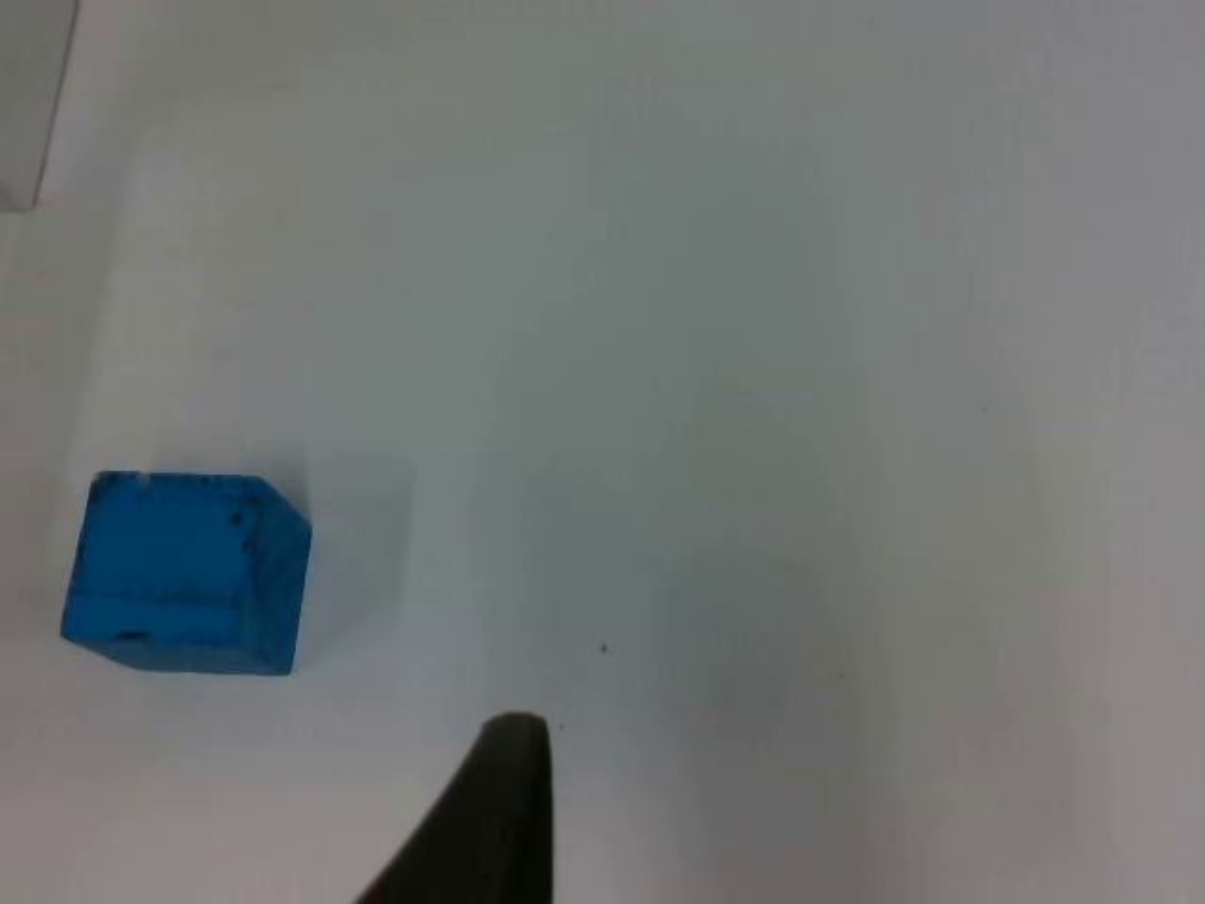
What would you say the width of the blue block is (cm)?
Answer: 6.8
